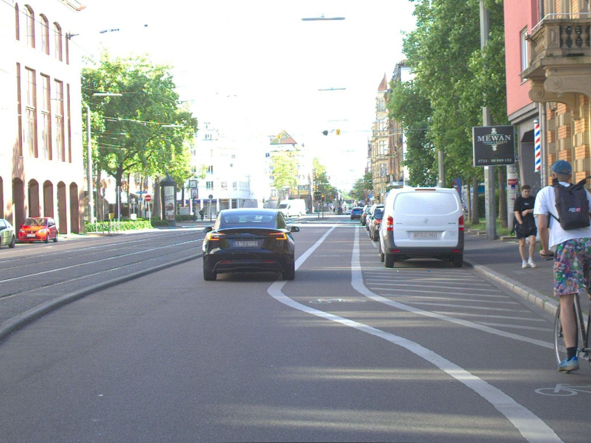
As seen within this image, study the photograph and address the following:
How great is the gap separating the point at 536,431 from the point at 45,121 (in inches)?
2843

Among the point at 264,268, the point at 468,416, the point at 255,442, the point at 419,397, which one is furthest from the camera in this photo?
the point at 264,268

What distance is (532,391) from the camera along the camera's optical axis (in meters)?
10.9

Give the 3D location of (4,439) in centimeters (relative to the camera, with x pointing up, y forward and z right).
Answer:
(-145, 850, -195)

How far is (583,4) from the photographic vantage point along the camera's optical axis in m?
30.1

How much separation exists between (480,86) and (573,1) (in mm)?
18100

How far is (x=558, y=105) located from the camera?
2959 cm

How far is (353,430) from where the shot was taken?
8.82 metres

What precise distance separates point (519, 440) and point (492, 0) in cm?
4064

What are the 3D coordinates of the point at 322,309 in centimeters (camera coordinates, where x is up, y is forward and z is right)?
(-133, 1934, 42)

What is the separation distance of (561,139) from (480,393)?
79.7ft

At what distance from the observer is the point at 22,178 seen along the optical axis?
71.6m

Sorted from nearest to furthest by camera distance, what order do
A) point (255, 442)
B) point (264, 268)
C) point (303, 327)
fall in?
1. point (255, 442)
2. point (303, 327)
3. point (264, 268)

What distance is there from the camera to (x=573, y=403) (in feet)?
33.6

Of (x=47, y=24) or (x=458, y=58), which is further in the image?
(x=47, y=24)

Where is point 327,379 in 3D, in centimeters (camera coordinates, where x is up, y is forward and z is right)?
(-144, 1161, 30)

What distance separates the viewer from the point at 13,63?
7135cm

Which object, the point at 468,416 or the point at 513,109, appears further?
the point at 513,109

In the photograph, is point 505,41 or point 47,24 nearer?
point 505,41

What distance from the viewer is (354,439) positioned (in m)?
8.55

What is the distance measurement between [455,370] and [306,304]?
777cm

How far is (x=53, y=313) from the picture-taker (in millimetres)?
17595

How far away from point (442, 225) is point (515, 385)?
1806 centimetres
